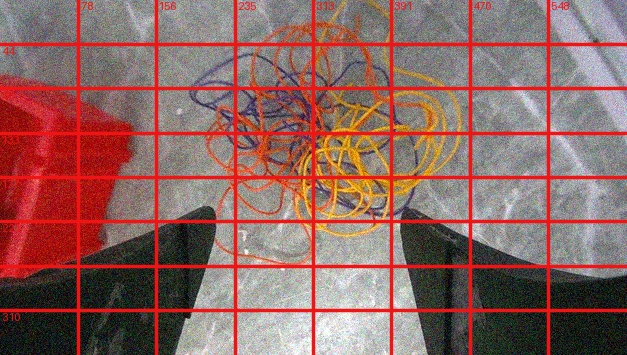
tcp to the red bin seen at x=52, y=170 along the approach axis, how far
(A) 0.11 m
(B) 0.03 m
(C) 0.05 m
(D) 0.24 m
C
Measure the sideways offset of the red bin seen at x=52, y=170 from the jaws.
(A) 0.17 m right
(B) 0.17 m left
B
